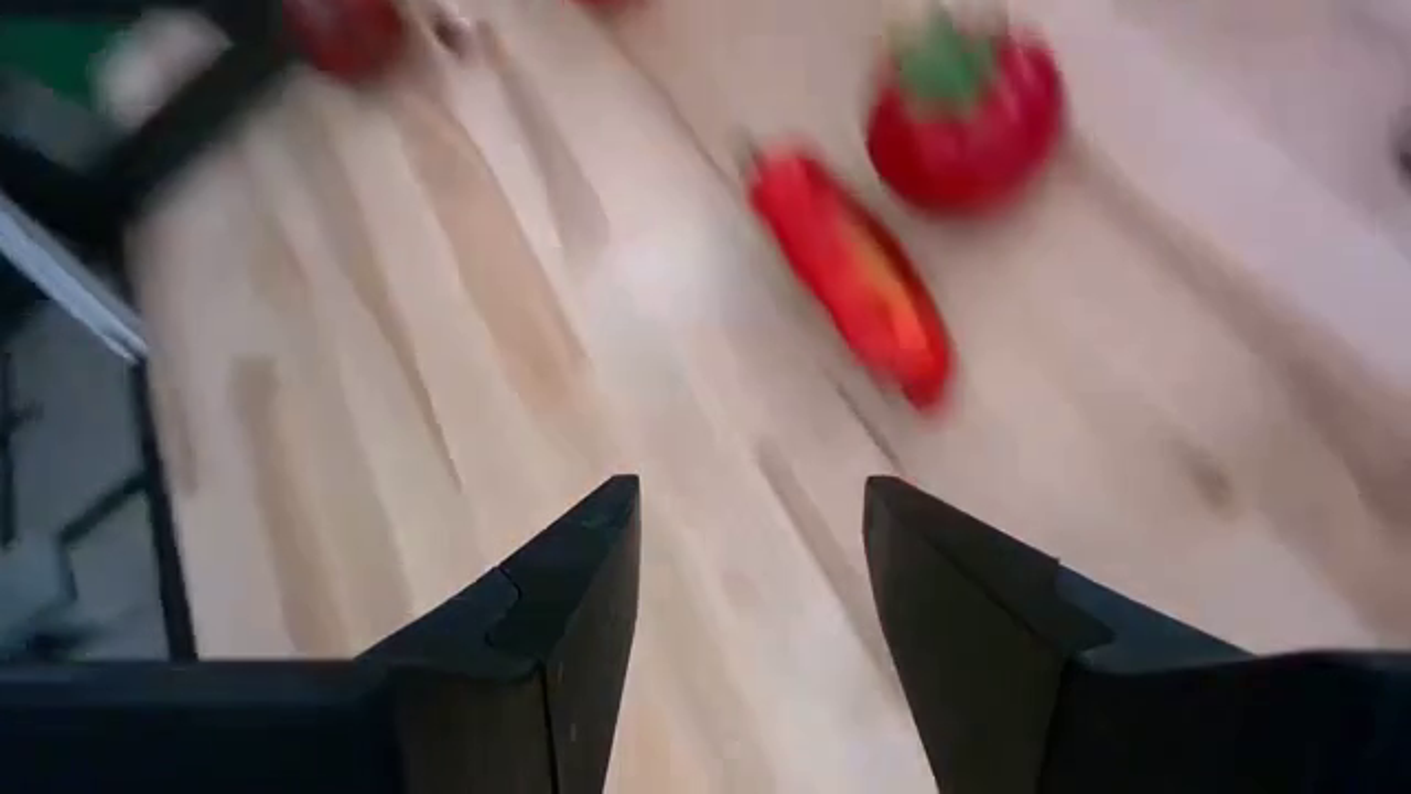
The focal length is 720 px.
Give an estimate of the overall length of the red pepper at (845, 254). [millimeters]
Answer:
115
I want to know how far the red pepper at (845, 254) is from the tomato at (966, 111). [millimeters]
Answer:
62
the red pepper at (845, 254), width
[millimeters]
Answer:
37
